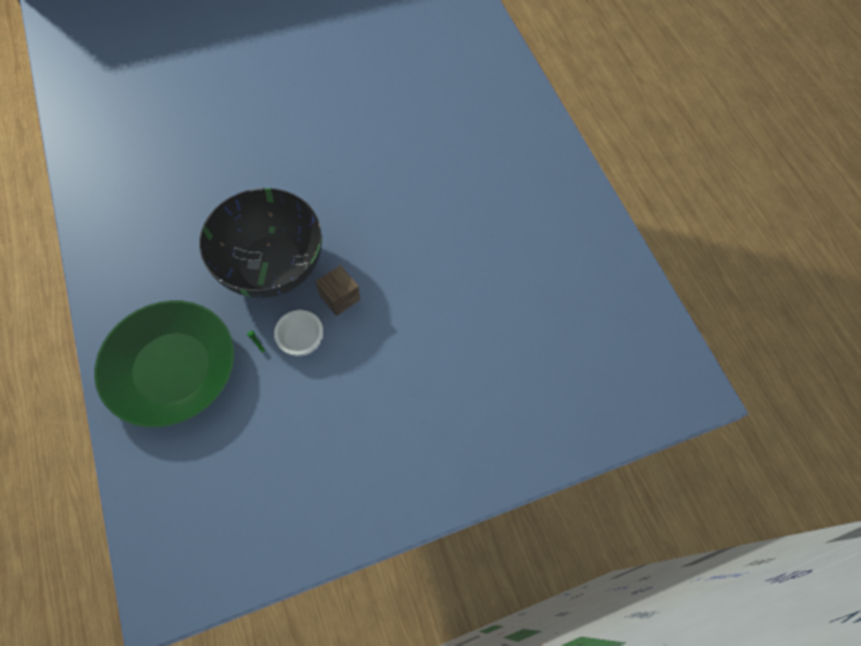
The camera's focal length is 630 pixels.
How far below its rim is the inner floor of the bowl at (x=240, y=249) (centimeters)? 6
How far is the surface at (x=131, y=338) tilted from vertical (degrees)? 56
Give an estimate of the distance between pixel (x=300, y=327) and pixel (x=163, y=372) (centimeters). 16
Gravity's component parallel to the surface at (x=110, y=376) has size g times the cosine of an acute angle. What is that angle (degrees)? 54
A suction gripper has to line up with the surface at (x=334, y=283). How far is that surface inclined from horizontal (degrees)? 0
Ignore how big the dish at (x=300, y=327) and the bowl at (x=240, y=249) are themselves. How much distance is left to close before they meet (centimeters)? 2
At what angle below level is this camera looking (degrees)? 65
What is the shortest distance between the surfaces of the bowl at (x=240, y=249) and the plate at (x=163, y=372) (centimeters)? 3
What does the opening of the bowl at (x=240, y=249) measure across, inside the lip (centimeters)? 14
